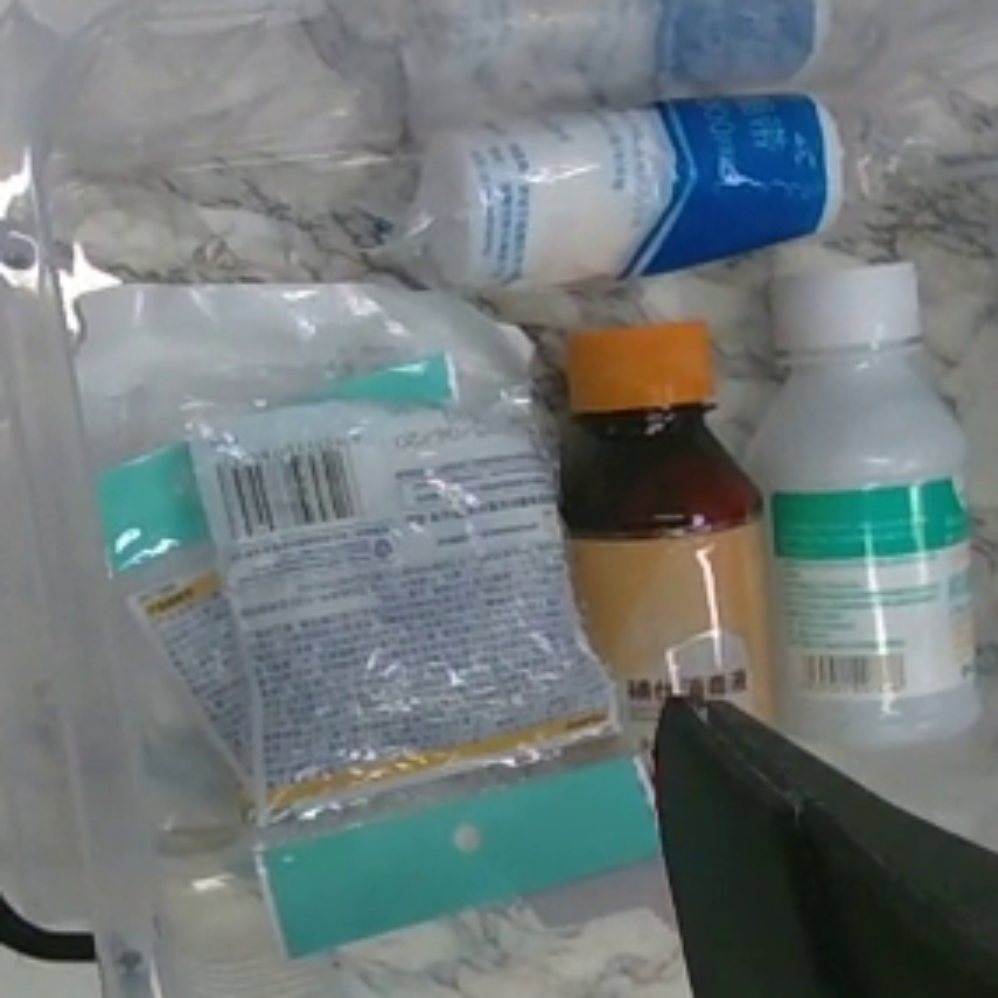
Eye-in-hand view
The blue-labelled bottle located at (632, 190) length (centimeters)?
Approx. 8.6 centimeters.
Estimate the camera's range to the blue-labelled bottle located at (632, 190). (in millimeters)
Approx. 265 millimeters.
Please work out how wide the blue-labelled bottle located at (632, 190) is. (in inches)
Approx. 1.3 inches.
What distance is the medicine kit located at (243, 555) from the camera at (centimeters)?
Approx. 25.0 centimeters.
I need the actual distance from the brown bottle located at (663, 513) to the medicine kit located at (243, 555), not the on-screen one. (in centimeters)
Approx. 8.2 centimeters.
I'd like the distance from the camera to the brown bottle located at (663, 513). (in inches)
Approx. 10.5 inches.
